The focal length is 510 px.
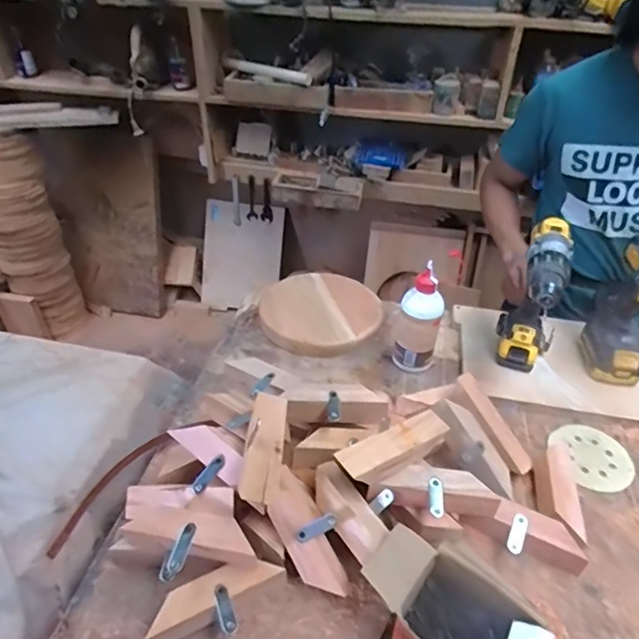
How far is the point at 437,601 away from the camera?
1.927ft

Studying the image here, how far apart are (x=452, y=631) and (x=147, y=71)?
1792 millimetres

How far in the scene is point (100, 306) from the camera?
2184mm

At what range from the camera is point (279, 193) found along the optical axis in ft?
6.095

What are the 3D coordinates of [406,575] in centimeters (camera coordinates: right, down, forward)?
(9.8, 28.7, 58.0)

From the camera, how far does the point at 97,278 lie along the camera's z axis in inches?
84.02

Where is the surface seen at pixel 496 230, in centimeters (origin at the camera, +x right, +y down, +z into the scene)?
(40.6, -20.5, 117.8)

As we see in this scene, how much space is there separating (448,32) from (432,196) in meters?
0.531

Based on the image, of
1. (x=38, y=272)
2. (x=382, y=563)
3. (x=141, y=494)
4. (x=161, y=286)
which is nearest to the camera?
(x=382, y=563)

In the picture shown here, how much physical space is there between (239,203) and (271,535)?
61.70 inches

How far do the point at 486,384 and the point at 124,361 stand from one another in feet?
2.069

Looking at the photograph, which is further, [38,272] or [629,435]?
[38,272]

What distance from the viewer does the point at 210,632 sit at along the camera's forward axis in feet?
1.922

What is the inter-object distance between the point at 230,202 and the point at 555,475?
1669 millimetres

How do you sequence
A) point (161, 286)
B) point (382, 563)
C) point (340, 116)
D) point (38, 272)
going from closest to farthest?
1. point (382, 563)
2. point (340, 116)
3. point (38, 272)
4. point (161, 286)

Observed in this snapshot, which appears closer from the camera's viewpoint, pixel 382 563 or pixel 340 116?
pixel 382 563

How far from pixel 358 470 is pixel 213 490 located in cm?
18.2

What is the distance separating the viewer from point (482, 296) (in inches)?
81.74

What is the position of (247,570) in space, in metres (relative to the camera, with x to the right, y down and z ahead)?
(-0.083, 0.290, 0.598)

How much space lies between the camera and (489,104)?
1605mm

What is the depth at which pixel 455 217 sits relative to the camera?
2033 mm

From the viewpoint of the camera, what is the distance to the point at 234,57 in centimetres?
171.4
